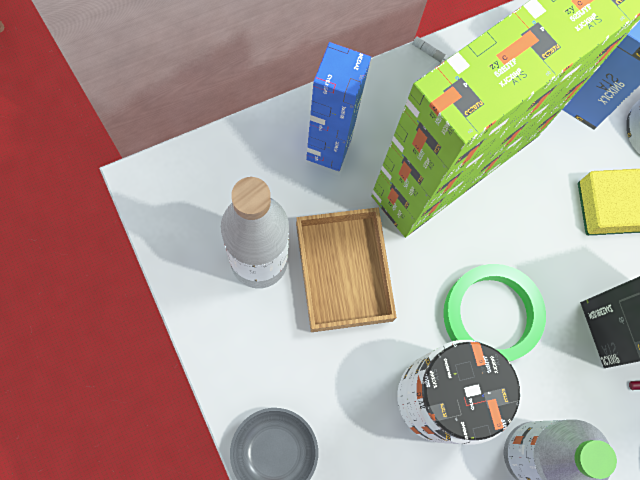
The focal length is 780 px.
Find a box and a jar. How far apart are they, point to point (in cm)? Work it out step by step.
Box: at (493, 101), depth ≈ 56.9 cm
Jar: at (459, 393), depth ≈ 65.7 cm
Gap across the image ≈ 23.2 cm
Depth gap = 65.7 - 56.9 = 8.8 cm
Straight-line distance = √(gap across the image² + depth gap²) = √(23.2² + 8.8²) = 24.8 cm
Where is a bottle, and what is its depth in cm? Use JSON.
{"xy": [559, 451], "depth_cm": 65.8}
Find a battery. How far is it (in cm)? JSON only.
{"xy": [429, 50], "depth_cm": 87.6}
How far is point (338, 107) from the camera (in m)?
0.690
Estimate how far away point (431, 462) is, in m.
0.777
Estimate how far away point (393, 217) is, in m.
0.820
